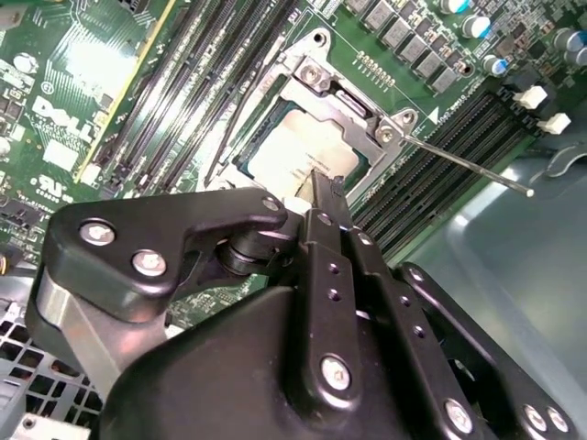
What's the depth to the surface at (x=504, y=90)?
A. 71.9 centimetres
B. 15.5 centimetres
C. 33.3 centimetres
B

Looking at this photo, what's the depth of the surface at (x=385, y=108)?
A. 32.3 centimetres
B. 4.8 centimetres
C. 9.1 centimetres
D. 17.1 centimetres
D

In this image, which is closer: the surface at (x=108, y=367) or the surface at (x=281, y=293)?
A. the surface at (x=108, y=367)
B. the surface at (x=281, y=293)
A

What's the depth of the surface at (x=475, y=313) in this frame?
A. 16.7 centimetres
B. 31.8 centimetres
A

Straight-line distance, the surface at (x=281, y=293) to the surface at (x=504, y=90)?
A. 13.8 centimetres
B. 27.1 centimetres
A

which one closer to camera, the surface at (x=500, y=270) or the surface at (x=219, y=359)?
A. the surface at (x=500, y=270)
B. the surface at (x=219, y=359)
B

